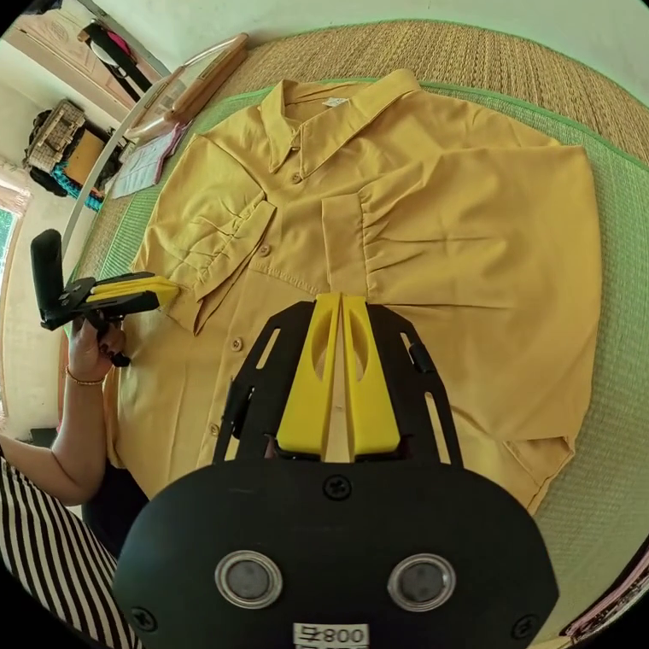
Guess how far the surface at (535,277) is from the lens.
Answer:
18.0 cm
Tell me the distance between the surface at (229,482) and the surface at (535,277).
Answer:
28.2 cm
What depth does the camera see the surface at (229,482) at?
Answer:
4.9 cm
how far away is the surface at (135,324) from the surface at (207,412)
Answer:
26.6 cm
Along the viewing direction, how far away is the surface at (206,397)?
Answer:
33.0 cm
